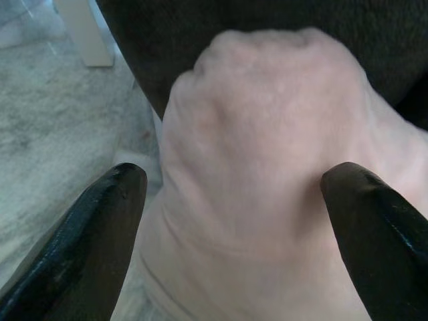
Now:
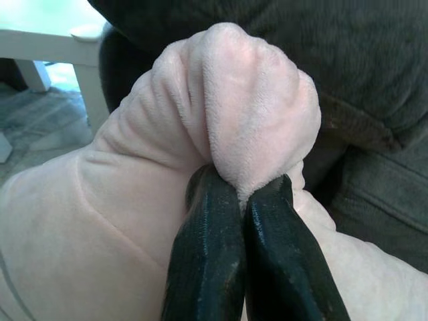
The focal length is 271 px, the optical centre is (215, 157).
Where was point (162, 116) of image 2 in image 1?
moved
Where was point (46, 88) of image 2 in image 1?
out of view
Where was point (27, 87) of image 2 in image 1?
out of view
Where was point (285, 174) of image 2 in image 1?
on the gripper
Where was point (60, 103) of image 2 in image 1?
out of view
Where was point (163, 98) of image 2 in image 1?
moved
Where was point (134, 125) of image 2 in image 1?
moved
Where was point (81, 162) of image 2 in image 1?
moved
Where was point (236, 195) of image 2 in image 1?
moved
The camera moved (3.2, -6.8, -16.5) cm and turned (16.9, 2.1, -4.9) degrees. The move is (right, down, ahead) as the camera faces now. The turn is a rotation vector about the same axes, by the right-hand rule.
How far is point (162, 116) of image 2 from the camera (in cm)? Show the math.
Match in image 1: it moved, so can't triangulate
Estimated depth ≈ 10.0 cm
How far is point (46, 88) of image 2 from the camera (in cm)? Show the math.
Match in image 1: out of view, so can't triangulate
Estimated depth ≈ 86.4 cm
